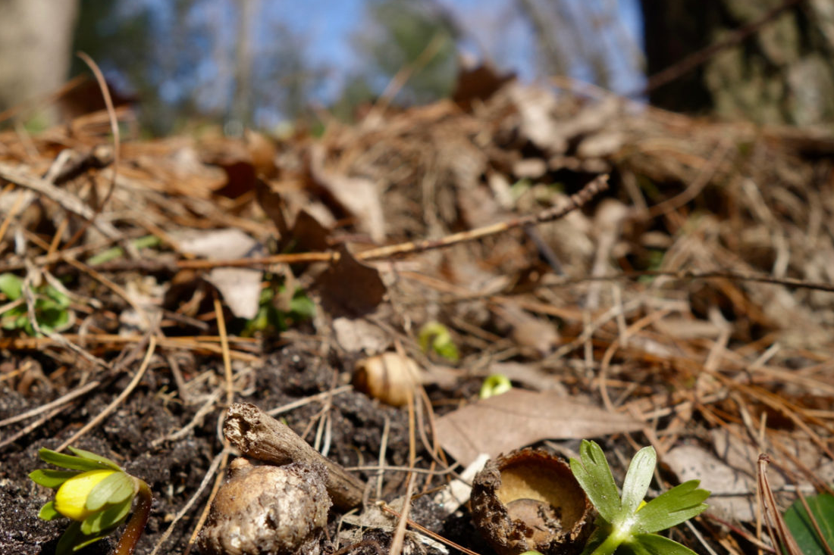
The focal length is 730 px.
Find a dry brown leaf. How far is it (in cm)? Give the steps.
Position in the image: (525, 423)
Opposite edges: (436, 430), (636, 419)
Size in pixels = sqrt((636 - 436)**2 + (430 - 419)**2) = 200 px
Actual size ~ 5.3 cm
Depth = focal length * actual size / size in pixels = 730 * 5.3 / 200 = 19.3 cm
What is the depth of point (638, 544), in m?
0.14
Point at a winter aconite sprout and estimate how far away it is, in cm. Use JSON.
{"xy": [634, 533], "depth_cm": 14.4}
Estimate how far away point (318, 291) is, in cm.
22.8
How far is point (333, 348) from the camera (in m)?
0.22
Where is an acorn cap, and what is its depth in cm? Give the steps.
Position in the image: (531, 506)
Opposite edges: (477, 475), (587, 537)
Size in pixels = sqrt((587 - 477)**2 + (537 - 475)**2) = 126 px
Actual size ~ 2.7 cm
Depth = focal length * actual size / size in pixels = 730 * 2.7 / 126 = 15.6 cm
